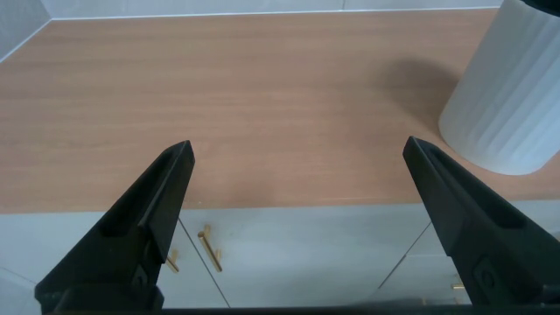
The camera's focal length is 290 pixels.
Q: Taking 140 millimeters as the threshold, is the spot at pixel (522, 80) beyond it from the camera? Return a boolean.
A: true
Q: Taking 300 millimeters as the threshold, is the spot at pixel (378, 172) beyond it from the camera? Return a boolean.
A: true
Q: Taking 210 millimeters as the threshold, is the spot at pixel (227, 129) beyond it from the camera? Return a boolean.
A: true
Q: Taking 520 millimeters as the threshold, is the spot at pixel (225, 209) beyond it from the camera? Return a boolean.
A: false
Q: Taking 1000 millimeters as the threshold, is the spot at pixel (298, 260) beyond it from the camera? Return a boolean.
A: false
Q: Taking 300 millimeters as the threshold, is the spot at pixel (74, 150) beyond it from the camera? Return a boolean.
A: true
